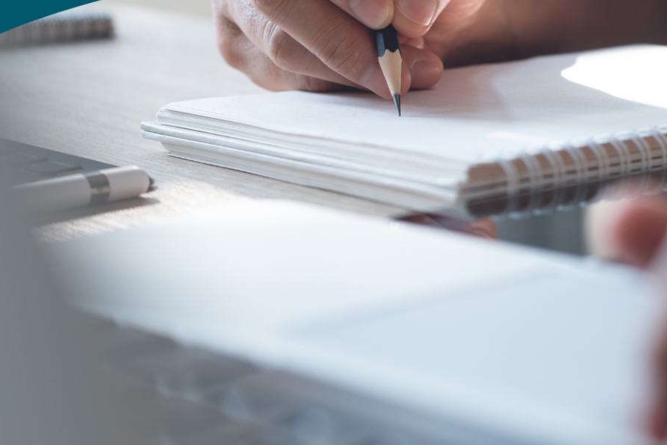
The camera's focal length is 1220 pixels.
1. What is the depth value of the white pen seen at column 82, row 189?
33 centimeters
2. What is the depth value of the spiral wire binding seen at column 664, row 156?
32 centimeters
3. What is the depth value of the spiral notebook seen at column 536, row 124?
35 centimeters
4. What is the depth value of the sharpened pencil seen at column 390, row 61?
41 centimeters
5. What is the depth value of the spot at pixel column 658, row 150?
32 centimeters
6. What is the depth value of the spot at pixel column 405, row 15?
43 centimeters
